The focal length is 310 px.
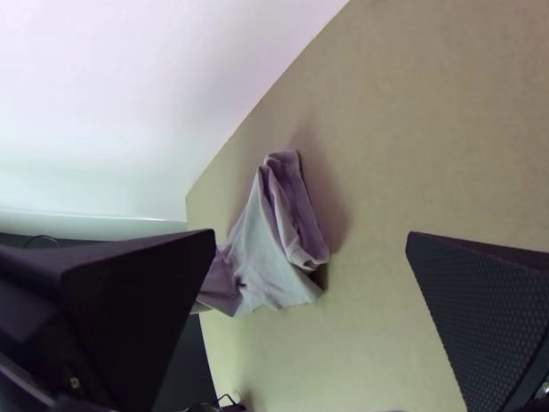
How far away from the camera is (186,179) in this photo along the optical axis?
0.919 meters

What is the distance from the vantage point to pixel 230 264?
0.618 m

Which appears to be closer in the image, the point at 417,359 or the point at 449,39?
the point at 449,39

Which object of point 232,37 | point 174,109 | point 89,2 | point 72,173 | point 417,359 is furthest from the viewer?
point 72,173

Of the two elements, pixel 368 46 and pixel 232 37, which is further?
pixel 232 37

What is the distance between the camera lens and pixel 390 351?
0.289 m

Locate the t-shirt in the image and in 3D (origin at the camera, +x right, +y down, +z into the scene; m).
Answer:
(270, 244), at (-0.007, 0.057, 0.451)

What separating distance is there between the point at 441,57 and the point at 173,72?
1.390ft

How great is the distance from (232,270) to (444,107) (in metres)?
0.495

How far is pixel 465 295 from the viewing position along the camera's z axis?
6.7cm

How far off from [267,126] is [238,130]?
130 mm

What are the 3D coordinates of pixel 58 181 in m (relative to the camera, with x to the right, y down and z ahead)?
(-0.716, -0.047, 0.823)

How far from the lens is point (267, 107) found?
0.514 metres

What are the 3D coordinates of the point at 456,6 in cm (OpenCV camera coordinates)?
(16.3, -17.9, 19.8)

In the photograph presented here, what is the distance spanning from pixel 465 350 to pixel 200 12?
1.486 ft

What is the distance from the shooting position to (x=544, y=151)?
0.152 metres

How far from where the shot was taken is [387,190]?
29.3 centimetres

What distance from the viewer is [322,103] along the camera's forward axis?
380 millimetres
